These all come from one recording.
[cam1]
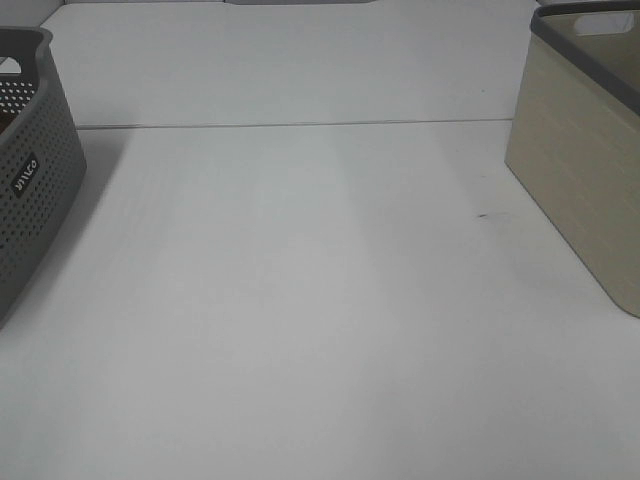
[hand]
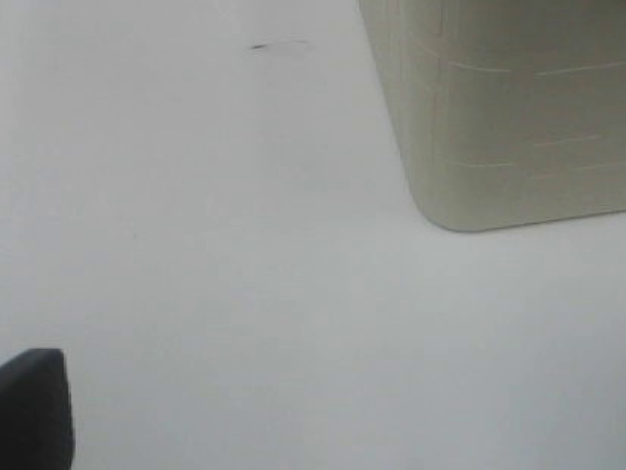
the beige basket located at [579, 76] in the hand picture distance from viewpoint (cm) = 33
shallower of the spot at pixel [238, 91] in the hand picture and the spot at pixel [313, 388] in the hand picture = spot at pixel [313, 388] in the hand picture
